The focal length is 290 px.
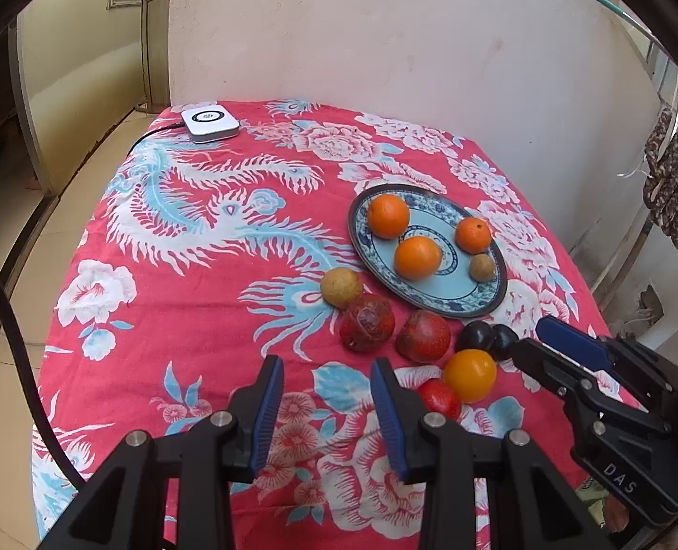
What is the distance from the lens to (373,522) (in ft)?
0.353

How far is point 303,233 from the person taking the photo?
0.222 metres

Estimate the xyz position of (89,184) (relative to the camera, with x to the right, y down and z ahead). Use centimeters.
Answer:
(-127.0, -49.6, 101.9)

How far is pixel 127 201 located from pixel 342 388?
23.9cm

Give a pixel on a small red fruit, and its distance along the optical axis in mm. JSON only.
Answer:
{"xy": [440, 398], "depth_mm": 134}

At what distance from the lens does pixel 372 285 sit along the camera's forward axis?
8.04 inches

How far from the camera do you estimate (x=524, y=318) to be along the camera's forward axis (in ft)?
0.719

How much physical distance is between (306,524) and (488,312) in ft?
0.604

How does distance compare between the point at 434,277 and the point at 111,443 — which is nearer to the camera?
the point at 111,443

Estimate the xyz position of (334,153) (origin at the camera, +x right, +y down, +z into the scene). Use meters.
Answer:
(-0.004, -0.142, 0.317)

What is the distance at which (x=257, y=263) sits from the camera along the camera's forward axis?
0.638 feet

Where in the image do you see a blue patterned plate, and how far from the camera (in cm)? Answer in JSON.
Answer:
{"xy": [474, 298], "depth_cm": 21.4}

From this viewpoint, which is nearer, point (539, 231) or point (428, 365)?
point (428, 365)

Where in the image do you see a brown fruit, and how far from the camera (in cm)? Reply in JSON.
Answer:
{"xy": [342, 287], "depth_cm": 17.2}

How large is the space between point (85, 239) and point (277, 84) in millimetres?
348

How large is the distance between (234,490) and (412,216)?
10.04 inches

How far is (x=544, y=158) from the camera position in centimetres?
54.6

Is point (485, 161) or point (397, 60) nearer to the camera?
point (397, 60)

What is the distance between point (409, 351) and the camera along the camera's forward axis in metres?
0.162

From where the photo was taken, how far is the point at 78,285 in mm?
146
